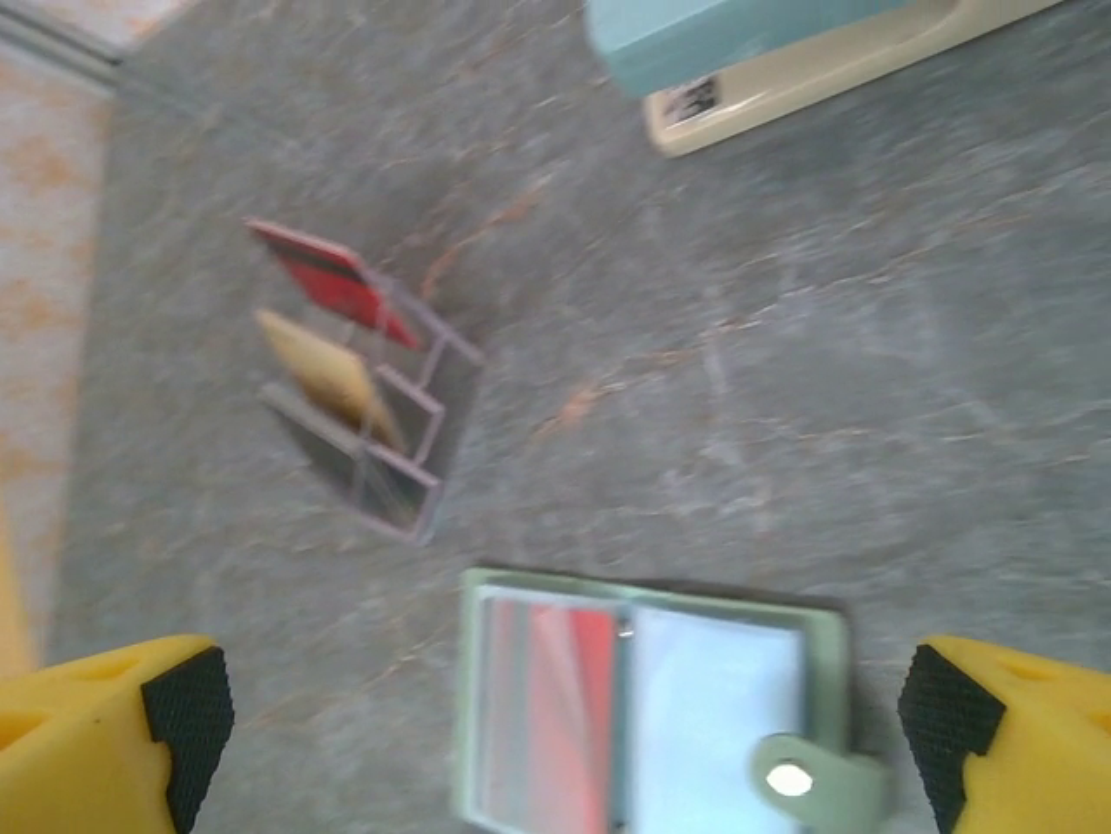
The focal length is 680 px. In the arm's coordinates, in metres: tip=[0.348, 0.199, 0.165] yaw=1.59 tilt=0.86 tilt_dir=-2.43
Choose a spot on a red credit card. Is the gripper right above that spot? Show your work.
Red credit card: at (330, 270)
Where the gripper would land: (849, 588)
Error right in the picture ~ -0.178 m
Error up in the picture ~ 0.125 m
Picture right, in the arm's axes = (cos(yaw), sin(yaw)) = (cos(1.59), sin(1.59)) = (-0.019, 1.000)
Picture up, in the arm's axes = (-sin(yaw), cos(yaw)) = (-1.000, -0.019)
Move = error right * picture right + error up * picture up = -0.178 * (-0.019, 1.000) + 0.125 * (-1.000, -0.019) = (-0.122, -0.180) m
Goal = tip + move = (0.348, 0.199) + (-0.122, -0.180) = (0.226, 0.019) m
Distance to move = sqrt((-0.122)**2 + (-0.180)**2) = 0.217 m
Lined up (within 0.02 m)? 0.217 >= 0.02, so no
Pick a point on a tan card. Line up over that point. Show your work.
Tan card: at (330, 372)
Where the gripper would land: (849, 588)
Error right in the picture ~ -0.202 m
Error up in the picture ~ 0.089 m
Picture right, in the arm's axes = (cos(yaw), sin(yaw)) = (cos(1.59), sin(1.59)) = (-0.019, 1.000)
Picture up, in the arm's axes = (-sin(yaw), cos(yaw)) = (-1.000, -0.019)
Move = error right * picture right + error up * picture up = -0.202 * (-0.019, 1.000) + 0.089 * (-1.000, -0.019) = (-0.085, -0.204) m
Goal = tip + move = (0.348, 0.199) + (-0.085, -0.204) = (0.263, -0.005) m
Distance to move = sqrt((-0.085)**2 + (-0.204)**2) = 0.221 m
Already lined up (within 0.02 m)? 0.221 >= 0.02, so no
